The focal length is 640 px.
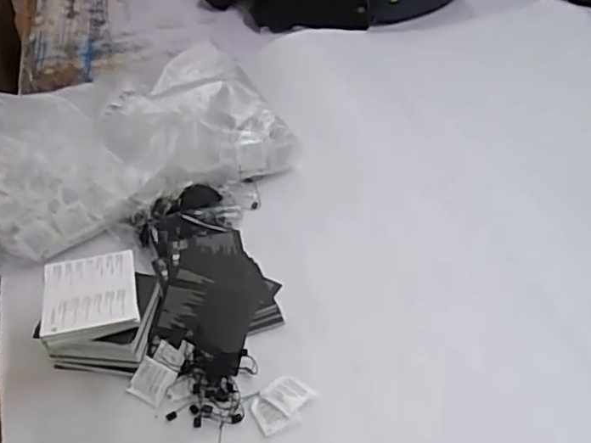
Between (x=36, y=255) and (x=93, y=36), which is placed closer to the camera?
(x=36, y=255)

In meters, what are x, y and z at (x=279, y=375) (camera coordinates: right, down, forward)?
(-0.016, 0.159, 0.661)

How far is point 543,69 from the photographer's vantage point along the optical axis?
1197mm

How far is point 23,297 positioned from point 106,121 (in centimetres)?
26.6

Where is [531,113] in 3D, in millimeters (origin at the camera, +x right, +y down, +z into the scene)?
(448, -205, 1223)

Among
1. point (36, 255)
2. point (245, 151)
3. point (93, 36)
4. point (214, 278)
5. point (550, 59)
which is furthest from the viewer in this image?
point (93, 36)

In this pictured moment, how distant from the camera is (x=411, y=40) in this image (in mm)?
1237

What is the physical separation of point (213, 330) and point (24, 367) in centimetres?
21.1

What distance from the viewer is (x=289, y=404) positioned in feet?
2.07

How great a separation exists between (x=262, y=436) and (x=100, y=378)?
0.612ft

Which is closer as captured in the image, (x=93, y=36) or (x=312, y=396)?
(x=312, y=396)

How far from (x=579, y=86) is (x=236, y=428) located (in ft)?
2.98

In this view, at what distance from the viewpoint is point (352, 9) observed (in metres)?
1.28

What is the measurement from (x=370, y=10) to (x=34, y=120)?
701 millimetres

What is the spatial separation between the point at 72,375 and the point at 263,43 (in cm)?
80.1

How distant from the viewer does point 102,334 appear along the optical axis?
62.3 cm

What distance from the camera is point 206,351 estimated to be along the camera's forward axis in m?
0.66

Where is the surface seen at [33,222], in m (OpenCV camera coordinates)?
(-0.327, 0.002, 0.792)

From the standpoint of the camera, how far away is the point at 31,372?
68.3cm

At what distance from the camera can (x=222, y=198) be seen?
0.83m

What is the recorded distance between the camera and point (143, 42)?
1.28 meters

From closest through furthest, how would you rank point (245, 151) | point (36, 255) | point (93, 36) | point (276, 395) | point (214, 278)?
point (276, 395) < point (214, 278) < point (36, 255) < point (245, 151) < point (93, 36)

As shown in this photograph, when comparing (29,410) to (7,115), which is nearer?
(29,410)
